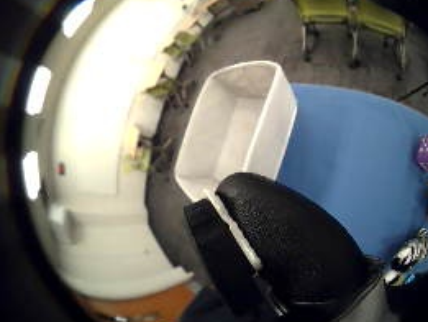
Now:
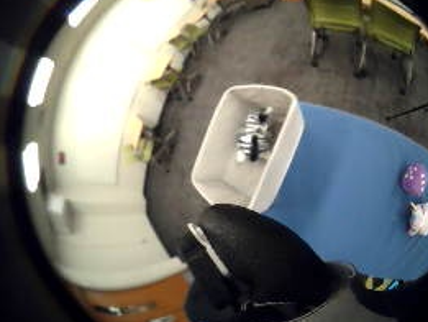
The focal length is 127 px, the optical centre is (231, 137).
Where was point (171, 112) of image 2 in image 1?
[168, 120]
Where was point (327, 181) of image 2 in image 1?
[332, 166]
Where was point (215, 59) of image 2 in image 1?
[209, 65]
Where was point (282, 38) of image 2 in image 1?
[274, 38]
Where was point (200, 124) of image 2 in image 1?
hidden
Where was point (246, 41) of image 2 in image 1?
[239, 45]
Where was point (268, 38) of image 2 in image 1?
[259, 39]
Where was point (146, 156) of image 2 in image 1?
[145, 165]
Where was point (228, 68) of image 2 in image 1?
hidden
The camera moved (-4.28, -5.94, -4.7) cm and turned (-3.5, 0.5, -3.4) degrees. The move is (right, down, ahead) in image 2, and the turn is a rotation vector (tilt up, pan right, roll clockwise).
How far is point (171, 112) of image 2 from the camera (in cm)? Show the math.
Same point in image 1: (168, 120)
Lens distortion: too large to triangulate
Depth: about 241.9 cm
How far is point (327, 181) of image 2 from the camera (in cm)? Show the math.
Same point in image 1: (332, 166)
Lens distortion: too large to triangulate
Depth: about 30.6 cm
